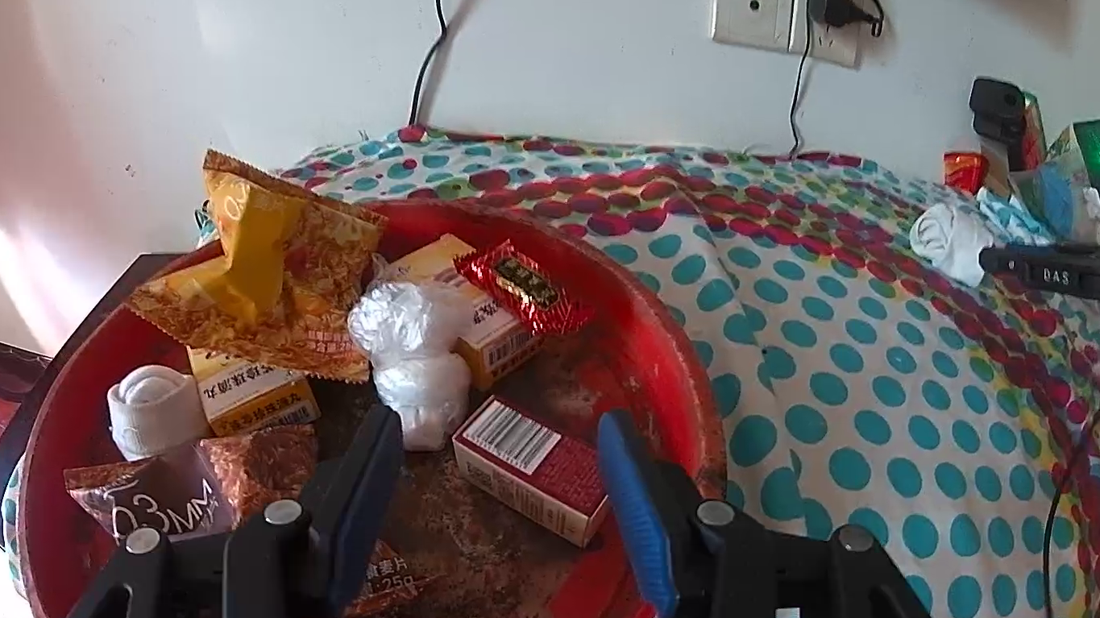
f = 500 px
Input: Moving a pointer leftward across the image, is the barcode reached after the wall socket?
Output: Yes.
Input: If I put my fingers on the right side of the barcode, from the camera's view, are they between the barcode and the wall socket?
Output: Yes.
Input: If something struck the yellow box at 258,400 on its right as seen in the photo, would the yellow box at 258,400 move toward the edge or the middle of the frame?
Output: The edge.
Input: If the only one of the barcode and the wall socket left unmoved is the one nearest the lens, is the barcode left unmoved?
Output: Yes.
